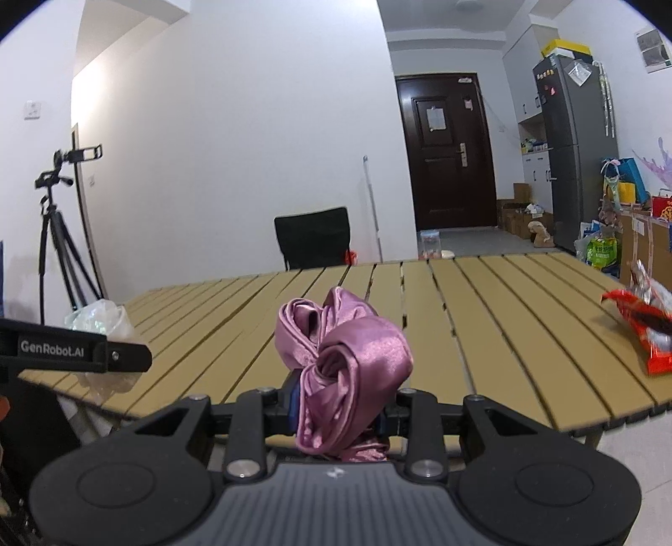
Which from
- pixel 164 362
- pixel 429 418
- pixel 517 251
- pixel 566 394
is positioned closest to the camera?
pixel 429 418

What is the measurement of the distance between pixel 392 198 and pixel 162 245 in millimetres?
1755

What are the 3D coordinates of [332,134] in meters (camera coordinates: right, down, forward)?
(-0.033, -1.010, 1.666)

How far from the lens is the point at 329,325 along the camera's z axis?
0.147 m

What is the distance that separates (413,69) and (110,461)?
452.1cm

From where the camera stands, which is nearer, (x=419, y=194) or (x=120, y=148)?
(x=120, y=148)

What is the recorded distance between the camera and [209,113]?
1.720 metres

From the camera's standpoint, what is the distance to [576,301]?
14.16 inches

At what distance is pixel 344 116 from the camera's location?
5.296 feet

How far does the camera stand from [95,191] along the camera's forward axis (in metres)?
2.111

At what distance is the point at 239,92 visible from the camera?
163.7 centimetres

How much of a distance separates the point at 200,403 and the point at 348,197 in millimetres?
1834

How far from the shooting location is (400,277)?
58.0 cm

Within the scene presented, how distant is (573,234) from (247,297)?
268.6 centimetres

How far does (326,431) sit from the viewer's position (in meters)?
0.100

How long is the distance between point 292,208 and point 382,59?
1.127 m

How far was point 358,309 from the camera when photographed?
148mm

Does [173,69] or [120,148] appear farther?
[120,148]

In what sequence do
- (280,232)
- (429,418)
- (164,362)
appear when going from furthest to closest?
1. (280,232)
2. (164,362)
3. (429,418)

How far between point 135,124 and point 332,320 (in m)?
2.756

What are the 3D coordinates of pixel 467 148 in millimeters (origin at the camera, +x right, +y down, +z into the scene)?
(1673, -2015, 3430)

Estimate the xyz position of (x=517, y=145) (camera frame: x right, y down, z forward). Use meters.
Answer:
(2.365, -2.082, 3.234)

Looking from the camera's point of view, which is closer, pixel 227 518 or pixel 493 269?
pixel 227 518
